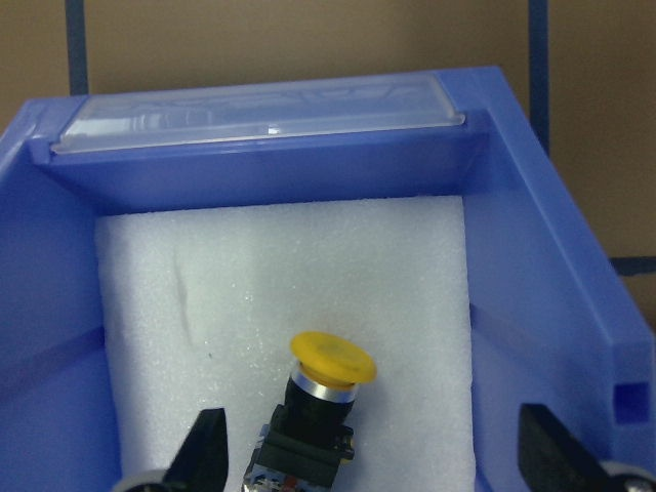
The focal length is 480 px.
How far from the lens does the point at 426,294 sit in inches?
8.63

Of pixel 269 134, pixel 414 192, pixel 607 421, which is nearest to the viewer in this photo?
pixel 607 421

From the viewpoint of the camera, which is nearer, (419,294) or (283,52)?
(419,294)

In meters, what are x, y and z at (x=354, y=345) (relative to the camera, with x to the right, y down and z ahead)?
(0.010, 0.044, 0.213)

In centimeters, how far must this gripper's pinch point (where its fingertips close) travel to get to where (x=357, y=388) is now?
3.9

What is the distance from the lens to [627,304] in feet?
0.388

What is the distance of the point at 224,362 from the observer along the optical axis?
220mm

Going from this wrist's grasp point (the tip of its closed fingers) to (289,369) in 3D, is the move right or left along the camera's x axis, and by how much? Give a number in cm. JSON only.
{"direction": "left", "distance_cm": 3.2}

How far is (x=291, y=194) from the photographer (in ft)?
0.701

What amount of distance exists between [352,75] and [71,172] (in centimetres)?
13.9

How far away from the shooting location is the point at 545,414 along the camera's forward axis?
0.135 m

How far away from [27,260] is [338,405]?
13.1 cm

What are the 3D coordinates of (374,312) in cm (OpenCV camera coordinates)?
(2.0, 3.0, 22.0)

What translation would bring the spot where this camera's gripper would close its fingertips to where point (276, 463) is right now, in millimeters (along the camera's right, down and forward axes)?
(-35, 30, 32)

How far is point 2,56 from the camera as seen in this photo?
0.244 meters

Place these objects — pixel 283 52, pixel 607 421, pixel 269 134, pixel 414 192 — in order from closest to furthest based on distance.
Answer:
pixel 607 421 → pixel 269 134 → pixel 414 192 → pixel 283 52

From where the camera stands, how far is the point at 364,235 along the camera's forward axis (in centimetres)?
22.0

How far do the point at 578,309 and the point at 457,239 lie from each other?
9.7cm

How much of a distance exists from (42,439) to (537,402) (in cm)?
17.8

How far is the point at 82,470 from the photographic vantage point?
0.198 metres

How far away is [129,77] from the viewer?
0.800 ft

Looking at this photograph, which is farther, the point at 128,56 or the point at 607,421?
the point at 128,56

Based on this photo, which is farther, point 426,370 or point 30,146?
point 426,370

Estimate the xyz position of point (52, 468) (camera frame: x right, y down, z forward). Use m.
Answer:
(-0.106, 0.085, 0.181)

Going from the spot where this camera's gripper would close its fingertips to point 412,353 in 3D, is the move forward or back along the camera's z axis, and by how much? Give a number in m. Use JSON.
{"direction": "forward", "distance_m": 0.059}

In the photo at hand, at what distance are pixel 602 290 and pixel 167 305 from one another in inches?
6.97

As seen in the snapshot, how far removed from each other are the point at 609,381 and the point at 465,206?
11.2cm
